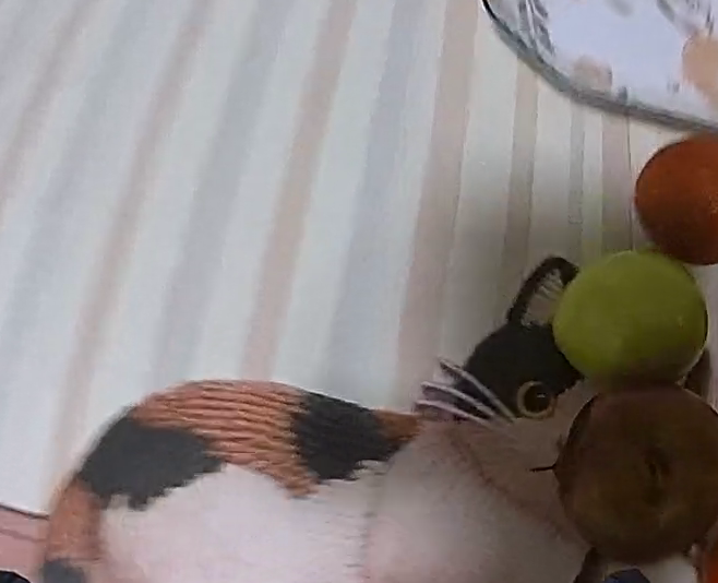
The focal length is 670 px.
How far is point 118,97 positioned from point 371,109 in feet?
0.413

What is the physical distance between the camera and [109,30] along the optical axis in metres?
0.329

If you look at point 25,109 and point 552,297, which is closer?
point 552,297

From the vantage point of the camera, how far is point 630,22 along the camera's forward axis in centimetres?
30.2

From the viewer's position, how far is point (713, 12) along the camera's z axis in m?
0.306

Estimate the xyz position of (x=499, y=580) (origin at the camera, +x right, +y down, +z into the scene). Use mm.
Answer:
(52, 103, 223)

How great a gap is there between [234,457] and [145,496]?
0.127ft

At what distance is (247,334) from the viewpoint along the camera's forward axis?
262 mm

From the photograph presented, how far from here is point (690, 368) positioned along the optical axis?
0.227 metres

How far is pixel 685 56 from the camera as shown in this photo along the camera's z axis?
0.295 meters

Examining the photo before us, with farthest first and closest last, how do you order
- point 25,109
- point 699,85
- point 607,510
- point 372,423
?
point 25,109 → point 699,85 → point 372,423 → point 607,510

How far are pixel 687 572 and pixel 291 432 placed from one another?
16.5cm

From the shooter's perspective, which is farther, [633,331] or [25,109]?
[25,109]

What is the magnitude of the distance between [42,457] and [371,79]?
223mm

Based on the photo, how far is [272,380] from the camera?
0.835 feet

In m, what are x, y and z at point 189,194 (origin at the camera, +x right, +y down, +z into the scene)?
(-0.074, -0.044, 0.287)

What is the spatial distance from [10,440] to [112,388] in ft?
0.175

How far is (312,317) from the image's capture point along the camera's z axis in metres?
0.263

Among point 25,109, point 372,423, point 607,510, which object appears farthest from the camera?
point 25,109

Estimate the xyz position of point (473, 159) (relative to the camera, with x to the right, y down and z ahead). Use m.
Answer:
(0.050, -0.058, 0.285)

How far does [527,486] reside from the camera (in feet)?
0.769

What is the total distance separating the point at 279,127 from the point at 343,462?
151 millimetres

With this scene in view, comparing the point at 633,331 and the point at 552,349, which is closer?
the point at 633,331
